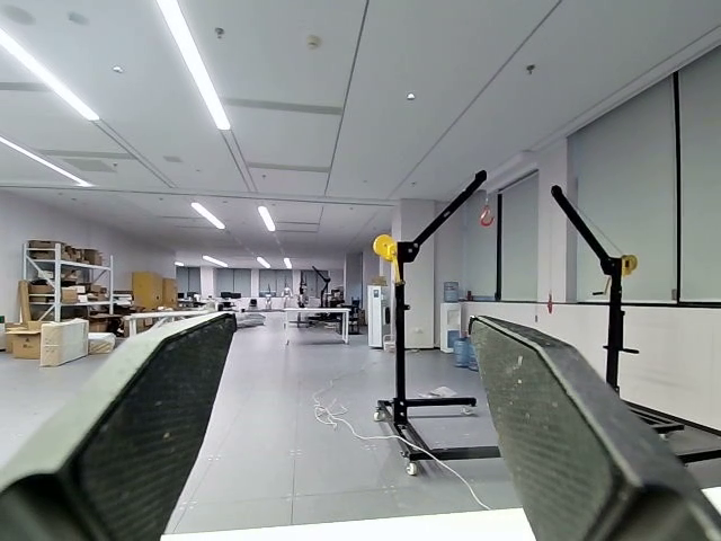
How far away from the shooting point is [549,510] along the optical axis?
0.204 ft

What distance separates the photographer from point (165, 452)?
0.064 metres

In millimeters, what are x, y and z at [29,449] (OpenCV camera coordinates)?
(-44, 21, 45)

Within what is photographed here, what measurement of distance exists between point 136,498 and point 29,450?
1.9cm

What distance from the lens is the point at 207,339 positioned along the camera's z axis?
0.080 meters

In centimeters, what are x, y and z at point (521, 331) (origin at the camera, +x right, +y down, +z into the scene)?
(3.5, 0.8, 7.4)

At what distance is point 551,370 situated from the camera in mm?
62

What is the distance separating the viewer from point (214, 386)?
0.086 m

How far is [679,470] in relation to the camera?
46 mm

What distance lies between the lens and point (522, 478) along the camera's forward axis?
7.2cm

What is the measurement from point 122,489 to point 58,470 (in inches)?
0.53

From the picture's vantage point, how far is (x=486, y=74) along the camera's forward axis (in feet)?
7.578

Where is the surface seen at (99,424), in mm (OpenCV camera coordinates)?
(-38, 19, 50)

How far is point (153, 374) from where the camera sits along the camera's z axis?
6.1 cm

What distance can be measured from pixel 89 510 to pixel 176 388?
0.077ft

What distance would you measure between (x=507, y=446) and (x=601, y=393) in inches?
1.15

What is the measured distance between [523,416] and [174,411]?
70 millimetres

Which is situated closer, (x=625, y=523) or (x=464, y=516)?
(x=625, y=523)

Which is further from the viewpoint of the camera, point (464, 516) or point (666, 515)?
point (464, 516)
